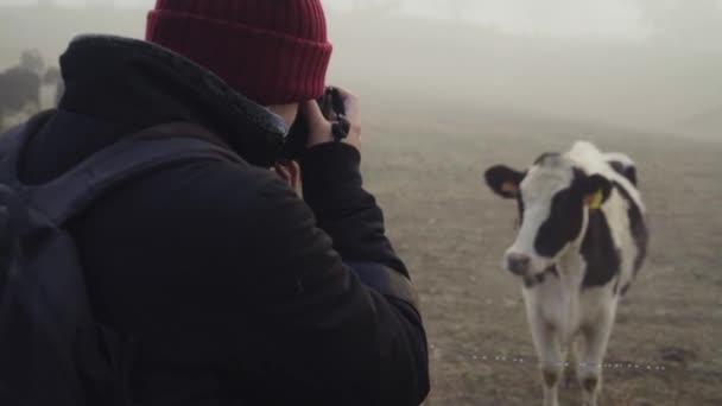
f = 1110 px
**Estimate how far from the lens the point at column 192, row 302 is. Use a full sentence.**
By my estimate, the point at column 192, row 302 is 112 cm from the camera.

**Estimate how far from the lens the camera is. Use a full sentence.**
By my estimate, the camera is 138 cm from the camera.

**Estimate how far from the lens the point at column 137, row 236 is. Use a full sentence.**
By my estimate, the point at column 137, row 236 is 111 cm from the camera.

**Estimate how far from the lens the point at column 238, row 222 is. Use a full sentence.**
By my estimate, the point at column 238, row 222 is 110 cm from the camera.

